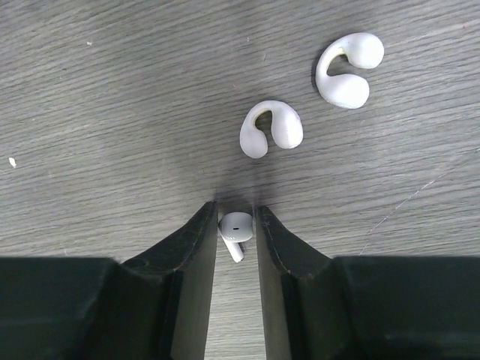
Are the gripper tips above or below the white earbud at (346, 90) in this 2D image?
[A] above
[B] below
B
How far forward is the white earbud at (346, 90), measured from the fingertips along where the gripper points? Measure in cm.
1.6 cm
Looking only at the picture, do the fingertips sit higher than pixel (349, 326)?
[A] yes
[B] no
A
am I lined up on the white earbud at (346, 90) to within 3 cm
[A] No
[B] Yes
A
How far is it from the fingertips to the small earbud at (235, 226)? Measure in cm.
0.8 cm
